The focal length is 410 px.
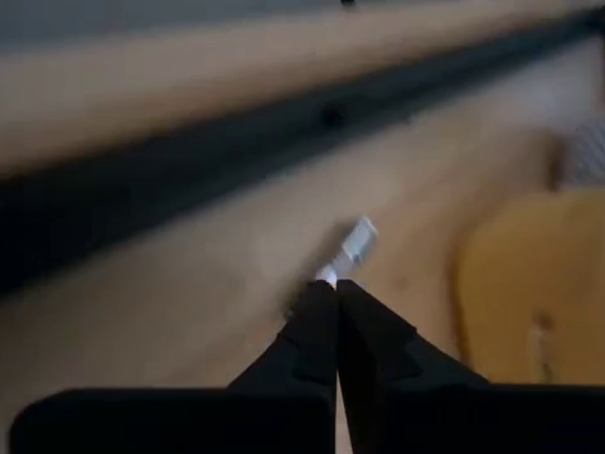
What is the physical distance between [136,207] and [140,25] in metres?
0.044

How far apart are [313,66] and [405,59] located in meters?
0.052

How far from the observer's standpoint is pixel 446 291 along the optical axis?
0.189m

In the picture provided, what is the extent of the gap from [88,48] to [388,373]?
0.089m

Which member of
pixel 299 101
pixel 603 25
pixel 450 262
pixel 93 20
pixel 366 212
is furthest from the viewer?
pixel 603 25

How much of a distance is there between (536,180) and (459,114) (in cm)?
9.9

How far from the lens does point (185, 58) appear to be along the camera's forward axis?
10.2cm

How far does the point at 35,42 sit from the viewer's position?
0.081 meters

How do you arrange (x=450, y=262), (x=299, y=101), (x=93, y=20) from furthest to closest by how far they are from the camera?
(x=450, y=262) > (x=299, y=101) > (x=93, y=20)

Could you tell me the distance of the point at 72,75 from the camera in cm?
8.5

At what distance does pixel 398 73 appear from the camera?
0.154 m

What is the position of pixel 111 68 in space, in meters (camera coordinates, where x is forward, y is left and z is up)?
(0.091, 0.043, 0.036)

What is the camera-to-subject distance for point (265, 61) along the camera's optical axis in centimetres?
11.8

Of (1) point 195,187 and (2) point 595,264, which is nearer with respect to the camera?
(1) point 195,187

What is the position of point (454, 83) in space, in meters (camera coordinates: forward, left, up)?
(0.181, -0.067, 0.063)

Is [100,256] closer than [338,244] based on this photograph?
Yes

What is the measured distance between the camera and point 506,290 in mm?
175

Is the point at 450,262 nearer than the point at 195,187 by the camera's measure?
No

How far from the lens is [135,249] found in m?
0.095

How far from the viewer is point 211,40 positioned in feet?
0.351

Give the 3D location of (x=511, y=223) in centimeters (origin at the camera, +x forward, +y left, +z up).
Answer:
(18.5, -9.3, 0.1)

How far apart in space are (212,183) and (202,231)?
0.045 ft

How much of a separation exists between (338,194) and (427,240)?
58 millimetres
